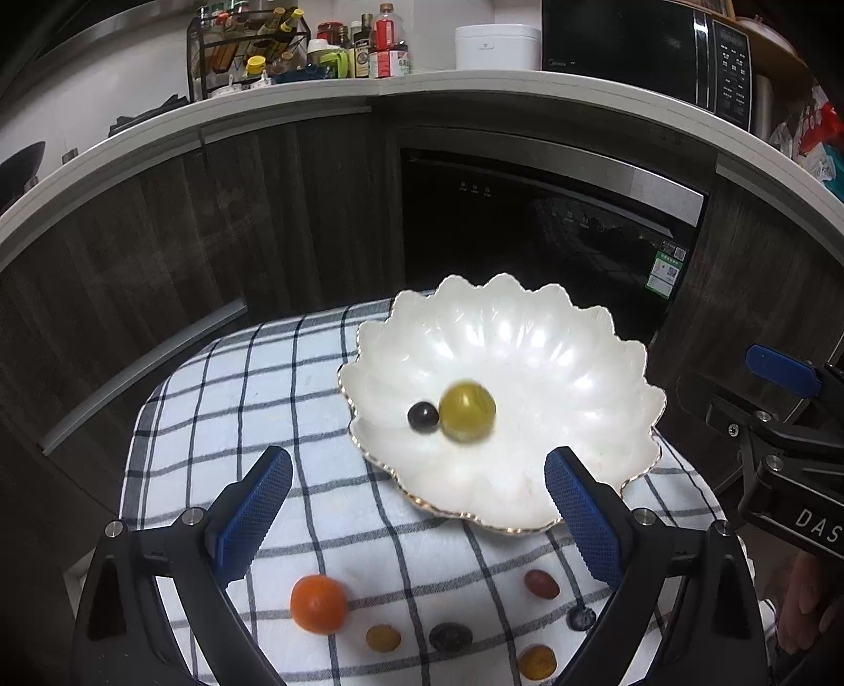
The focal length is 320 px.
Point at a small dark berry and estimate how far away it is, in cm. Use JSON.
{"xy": [423, 416], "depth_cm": 27.6}
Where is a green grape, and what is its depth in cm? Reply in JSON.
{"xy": [467, 412], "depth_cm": 26.2}
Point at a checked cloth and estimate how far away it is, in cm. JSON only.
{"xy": [237, 400], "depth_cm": 31.9}
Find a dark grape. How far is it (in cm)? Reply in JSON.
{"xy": [450, 636], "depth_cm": 15.0}
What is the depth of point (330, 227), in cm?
64.2
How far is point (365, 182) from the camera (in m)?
0.640
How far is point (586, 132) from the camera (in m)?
0.340
